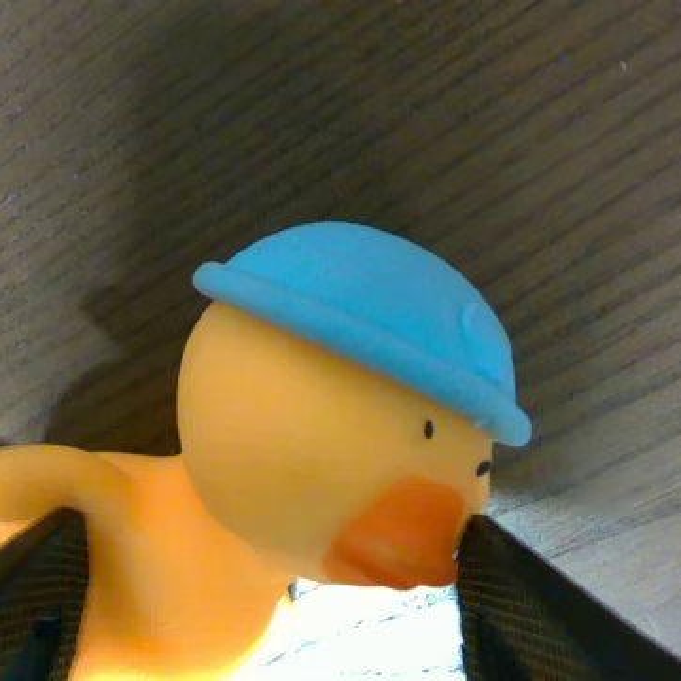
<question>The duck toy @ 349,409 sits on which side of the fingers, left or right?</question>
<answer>Right.</answer>
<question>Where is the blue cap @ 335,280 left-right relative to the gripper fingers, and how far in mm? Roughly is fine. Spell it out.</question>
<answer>Nine millimetres right.</answer>
